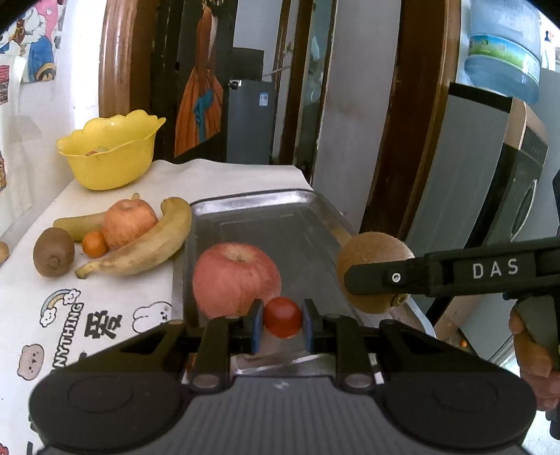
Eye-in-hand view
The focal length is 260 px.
What's the distance between the point at (70,232) and the point at (216,99)?
A. 115.5 cm
B. 238.1 cm
=> A
Check whether the distance from the camera to the point at (70,232) is below 54 cm.
A. No
B. Yes
=> B
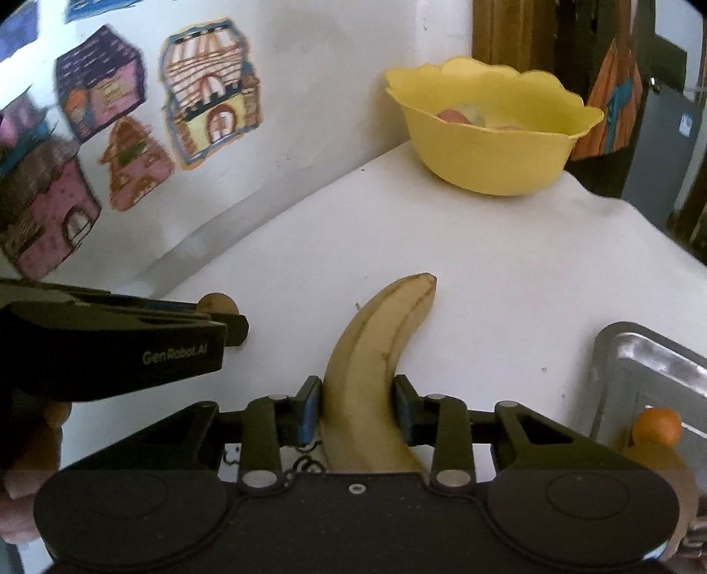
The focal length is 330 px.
What's the distance between the point at (279,354) and the point at (503,399)?
A. 13.1 cm
B. 28.5 cm
=> A
Check whether the distance from the camera to the point at (279,354) is below 10 cm.
A. Yes
B. No
=> B
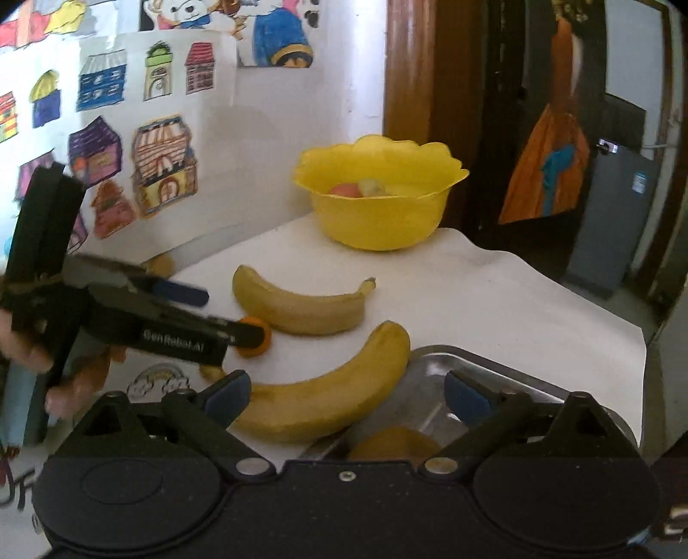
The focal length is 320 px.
What's the distance between the point at (400,177) and the point at (541,173)?
A. 55.9 cm
B. 37.4 cm
C. 25.1 cm
=> A
Check whether the distance from the camera to the point at (592,219) is below 70 cm.
A. Yes
B. No
=> B
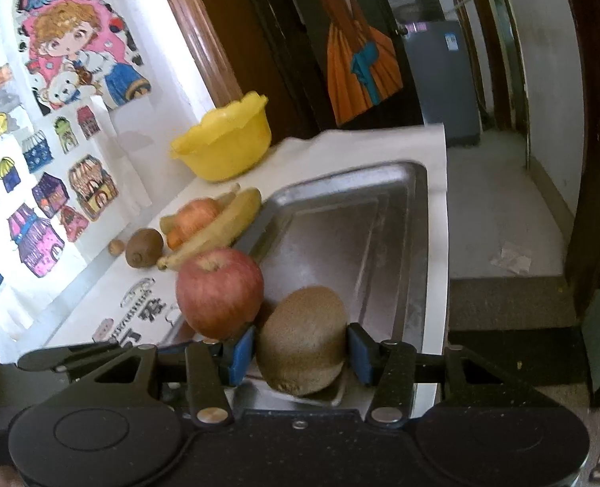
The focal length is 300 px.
What's the distance between the point at (521,129) and the point at (161,437)?
A. 246.1 cm
B. 35.7 cm
C. 129.3 cm
D. 67.9 cm
=> A
Check whether the distance from the camera to the point at (181,369) is below 4 cm.
A. No
B. Yes
=> A
